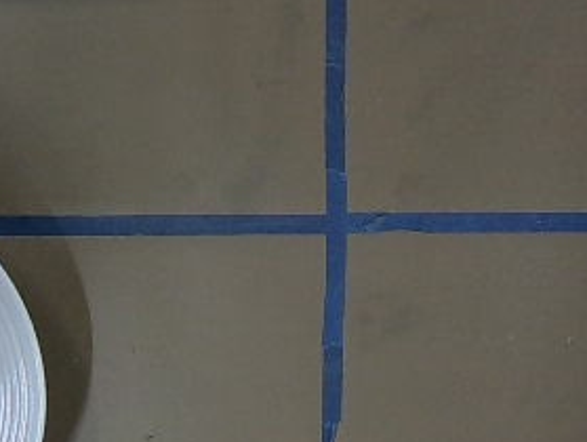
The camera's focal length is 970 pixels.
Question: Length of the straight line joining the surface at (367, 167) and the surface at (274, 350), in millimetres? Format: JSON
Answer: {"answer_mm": 103}

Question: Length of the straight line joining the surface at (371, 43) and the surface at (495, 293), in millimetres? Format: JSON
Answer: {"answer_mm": 138}

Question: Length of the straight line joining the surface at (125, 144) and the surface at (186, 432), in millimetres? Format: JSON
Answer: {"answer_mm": 149}

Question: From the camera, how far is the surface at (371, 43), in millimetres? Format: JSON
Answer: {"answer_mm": 468}

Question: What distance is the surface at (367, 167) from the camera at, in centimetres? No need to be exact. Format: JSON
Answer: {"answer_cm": 48}

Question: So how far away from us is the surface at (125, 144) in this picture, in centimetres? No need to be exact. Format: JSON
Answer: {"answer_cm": 47}

